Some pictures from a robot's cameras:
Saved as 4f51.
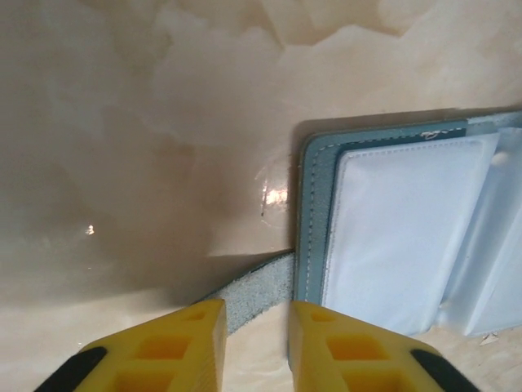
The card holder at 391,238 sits 11.2 cm from the camera.
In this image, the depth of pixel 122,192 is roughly 8.4 cm.
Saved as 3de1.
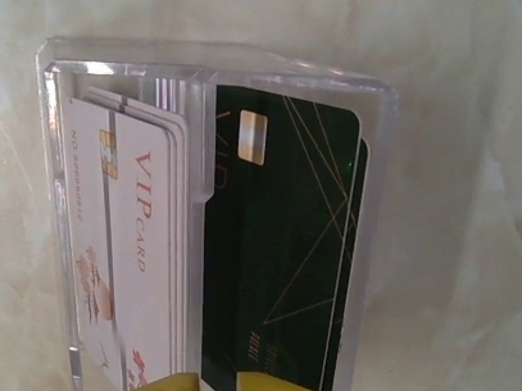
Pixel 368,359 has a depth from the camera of 18.4 cm.
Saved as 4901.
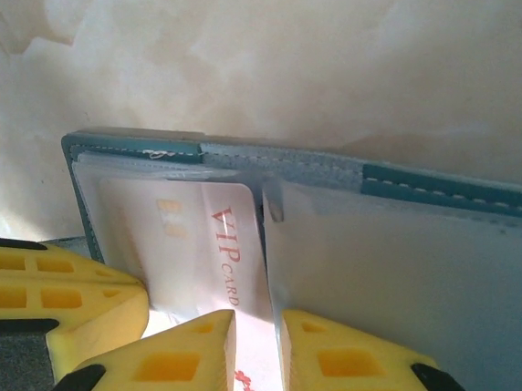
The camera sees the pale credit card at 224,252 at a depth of 9.4 cm.
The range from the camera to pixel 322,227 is 7.9 cm.
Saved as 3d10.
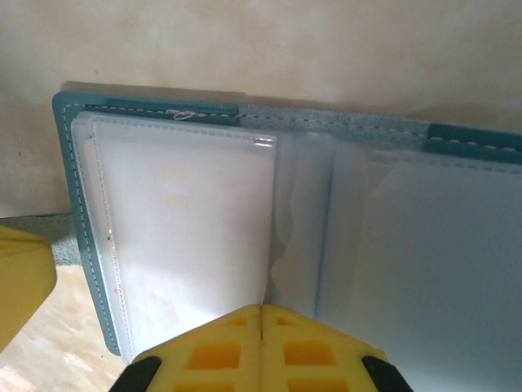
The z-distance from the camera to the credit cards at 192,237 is 9.6 cm.
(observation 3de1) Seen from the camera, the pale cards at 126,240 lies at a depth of 12.4 cm.
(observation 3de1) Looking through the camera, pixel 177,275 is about 11.1 cm away.
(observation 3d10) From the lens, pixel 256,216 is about 8.7 cm away.
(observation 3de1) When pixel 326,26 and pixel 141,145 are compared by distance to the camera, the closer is pixel 141,145.
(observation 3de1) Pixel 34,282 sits 16.6 cm from the camera.
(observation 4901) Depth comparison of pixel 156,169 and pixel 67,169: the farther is pixel 67,169.
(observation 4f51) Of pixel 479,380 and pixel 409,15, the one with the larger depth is pixel 479,380.
